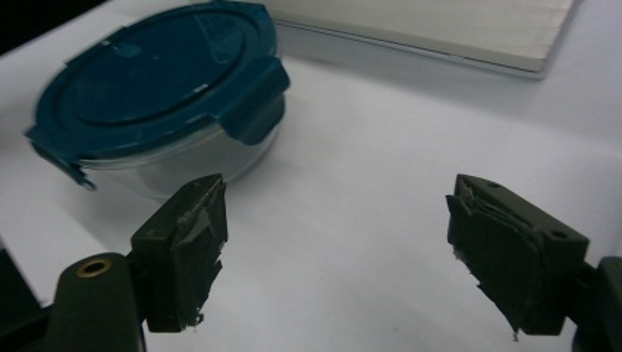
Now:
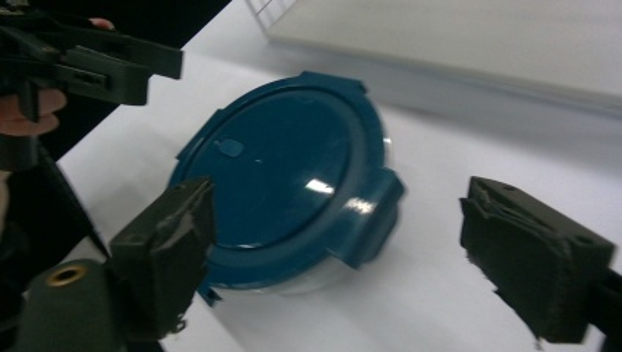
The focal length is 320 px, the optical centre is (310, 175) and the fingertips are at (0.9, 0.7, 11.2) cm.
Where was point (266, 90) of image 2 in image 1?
[176, 12]
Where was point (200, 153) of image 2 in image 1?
[96, 57]
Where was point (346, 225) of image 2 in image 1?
[228, 96]
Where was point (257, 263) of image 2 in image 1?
[130, 130]
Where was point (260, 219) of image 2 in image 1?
[143, 98]
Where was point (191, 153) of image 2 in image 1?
[86, 58]
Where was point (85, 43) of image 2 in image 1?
out of view
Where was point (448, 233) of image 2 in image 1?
[334, 151]
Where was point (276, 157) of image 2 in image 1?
[172, 55]
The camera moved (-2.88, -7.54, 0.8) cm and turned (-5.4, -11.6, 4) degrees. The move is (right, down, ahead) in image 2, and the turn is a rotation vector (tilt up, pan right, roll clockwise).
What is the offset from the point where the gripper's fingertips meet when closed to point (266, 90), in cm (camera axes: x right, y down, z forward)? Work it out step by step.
Match in image 1: (176, 12)
Lens distortion: small
Without the rotation = (176, 12) rotated by (5.4, 11.6, -4) degrees = (231, -8)
Disparity in y = -8 - 90 = -98 px
Pixels from centre = -8 - 175 = -183 px
Depth = (focal length · move down - pixels from centre · move ahead) / disparity = (320 · (-7.54) - (-183) · 0.8) / (-98) = (-2412.8 - (-146.4)) / (-98) = -2266.4 / (-98) = 23.1 cm
Right of the camera = (x - centre x) · depth / focal length = (266 - 310) · 23.1 / 320 = -3.2 cm
Down from the camera = (y - centre y) · depth / focal length = (90 - 175) · 23.1 / 320 = -6.1 cm
From the fingertips = (right, down, depth) - fingertips = (-3.2, -6.1, 23.1) - (0.9, 0.7, 11.2) = (-4.1, -6.8, 11.9) cm
If I closed now, would that point be between the fingertips? no
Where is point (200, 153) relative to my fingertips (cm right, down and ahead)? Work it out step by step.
Match in image 1: (96, 57)
Lens distortion: small
Without the rotation = (96, 57) rotated by (5.4, 11.6, -4) degrees = (166, 49)
Disparity in y = 49 - 153 = -104 px
Pixels from centre = 49 - 175 = -126 px
Depth = (focal length · move down - pixels from centre · move ahead) / disparity = (320 · (-7.54) - (-126) · 0.8) / (-104) = (-2412.8 - (-100.8)) / (-104) = -2312 / (-104) = 22.2 cm
Right of the camera = (x - centre x) · depth / focal length = (200 - 310) · 22.2 / 320 = -7.6 cm
Down from the camera = (y - centre y) · depth / focal length = (153 - 175) · 22.2 / 320 = -1.5 cm
From the fingertips = (right, down, depth) - fingertips = (-7.6, -1.5, 22.2) - (0.9, 0.7, 11.2) = (-8.5, -2.2, 11.0) cm
If I closed now, would that point be between the fingertips? no
